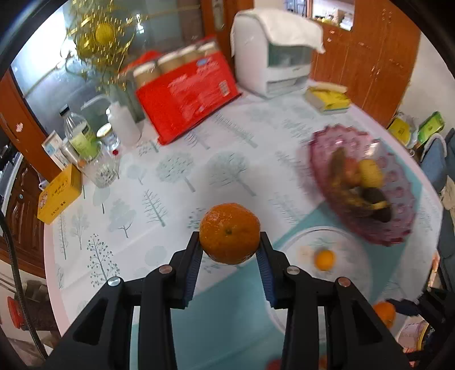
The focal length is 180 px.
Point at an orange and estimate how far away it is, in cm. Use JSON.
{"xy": [229, 229], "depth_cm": 10.0}
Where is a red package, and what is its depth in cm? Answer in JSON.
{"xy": [187, 94], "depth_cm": 35.8}
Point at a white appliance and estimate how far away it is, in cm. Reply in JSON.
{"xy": [267, 70], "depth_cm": 38.9}
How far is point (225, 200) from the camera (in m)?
0.315
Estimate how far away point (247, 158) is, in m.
0.363
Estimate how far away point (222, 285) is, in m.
0.239
